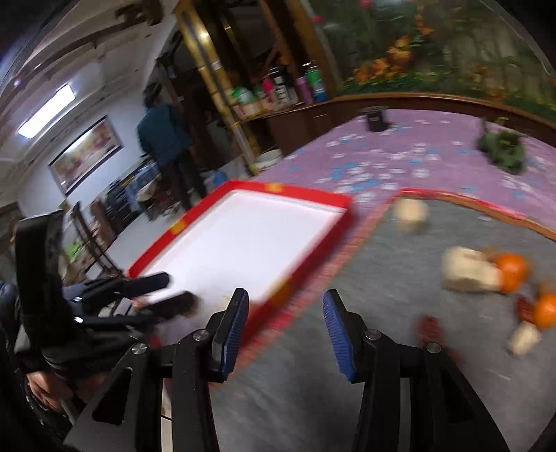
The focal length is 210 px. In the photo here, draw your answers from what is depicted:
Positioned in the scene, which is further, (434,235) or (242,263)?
(242,263)

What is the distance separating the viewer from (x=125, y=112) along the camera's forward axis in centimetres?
322.0

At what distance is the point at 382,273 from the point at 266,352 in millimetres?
123

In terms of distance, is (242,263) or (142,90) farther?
(142,90)

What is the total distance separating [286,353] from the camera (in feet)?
0.505

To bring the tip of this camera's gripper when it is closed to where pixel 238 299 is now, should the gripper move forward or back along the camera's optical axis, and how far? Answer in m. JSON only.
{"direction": "back", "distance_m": 0.026}

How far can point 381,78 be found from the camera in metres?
0.946

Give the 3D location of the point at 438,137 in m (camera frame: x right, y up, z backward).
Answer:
(0.345, 0.228, -0.344)

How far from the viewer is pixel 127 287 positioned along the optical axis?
164 mm

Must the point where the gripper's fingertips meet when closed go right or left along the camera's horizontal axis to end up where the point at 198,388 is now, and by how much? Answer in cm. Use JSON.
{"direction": "left", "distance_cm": 2.6}

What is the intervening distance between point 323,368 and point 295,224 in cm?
17.8

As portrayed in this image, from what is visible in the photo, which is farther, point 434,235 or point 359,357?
point 434,235

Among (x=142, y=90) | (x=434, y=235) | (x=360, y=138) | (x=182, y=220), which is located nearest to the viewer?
(x=434, y=235)

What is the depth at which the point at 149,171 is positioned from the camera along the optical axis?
2.525 m

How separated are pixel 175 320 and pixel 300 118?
5.075 feet

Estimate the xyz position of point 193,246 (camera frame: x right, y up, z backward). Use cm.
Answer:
(-14.1, -1.0, -31.6)

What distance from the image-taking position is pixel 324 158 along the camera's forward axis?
422mm

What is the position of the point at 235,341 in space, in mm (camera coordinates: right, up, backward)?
(-20, -42, -80)

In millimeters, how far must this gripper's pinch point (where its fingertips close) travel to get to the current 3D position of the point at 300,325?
55

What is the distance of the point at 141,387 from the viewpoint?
4.4 cm

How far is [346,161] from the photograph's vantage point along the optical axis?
38.1 centimetres

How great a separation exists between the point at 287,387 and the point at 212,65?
2.469 metres

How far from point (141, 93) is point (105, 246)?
139.95 inches

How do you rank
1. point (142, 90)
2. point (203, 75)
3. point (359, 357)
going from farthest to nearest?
1. point (142, 90)
2. point (203, 75)
3. point (359, 357)

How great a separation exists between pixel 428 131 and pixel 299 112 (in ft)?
3.908

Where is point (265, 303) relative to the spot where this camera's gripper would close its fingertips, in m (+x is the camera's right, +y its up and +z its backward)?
(-0.016, -0.016, -0.041)

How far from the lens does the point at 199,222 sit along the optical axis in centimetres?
37.0
